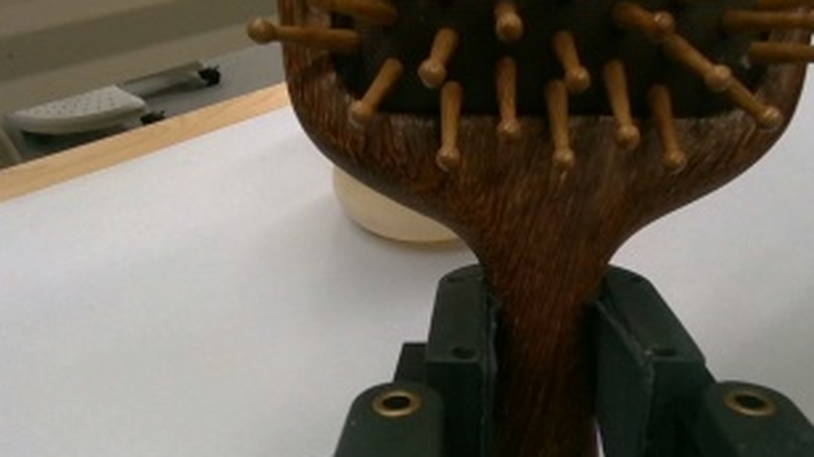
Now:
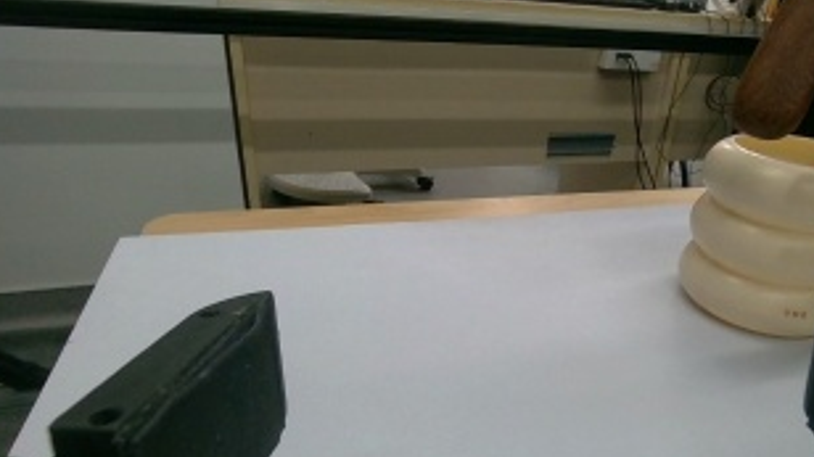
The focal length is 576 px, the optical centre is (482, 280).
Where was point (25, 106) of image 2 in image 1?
out of view
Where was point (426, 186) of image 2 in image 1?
[214, 78]
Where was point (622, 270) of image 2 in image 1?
[284, 197]
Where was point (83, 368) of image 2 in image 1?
out of view
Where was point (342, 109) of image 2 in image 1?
[40, 15]
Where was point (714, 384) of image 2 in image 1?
[356, 340]
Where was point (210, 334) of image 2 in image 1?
on the gripper
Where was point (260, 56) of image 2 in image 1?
out of view
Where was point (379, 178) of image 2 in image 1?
[155, 82]
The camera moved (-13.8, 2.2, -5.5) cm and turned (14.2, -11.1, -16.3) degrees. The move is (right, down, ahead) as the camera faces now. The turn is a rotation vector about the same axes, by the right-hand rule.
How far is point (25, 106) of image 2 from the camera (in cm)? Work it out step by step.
Same point in image 1: out of view, so can't triangulate
Depth by eye: about 113.8 cm
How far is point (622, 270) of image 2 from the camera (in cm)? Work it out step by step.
Same point in image 1: (284, 197)
Lens distortion: small
Without the rotation = (284, 197) rotated by (-14.2, 11.1, 16.3) degrees = (413, 306)
Parallax in x = 413 - 622 = -209 px
Pixels from centre = 413 - 482 = -69 px
Depth = (focal length * move right - pixels from centre * move ahead) / parallax = (576 * (-13.8) - (-69) * (-5.5)) / (-209) = (-7948.8 - 379.5) / (-209) = -8328.3 / (-209) = 39.8 cm
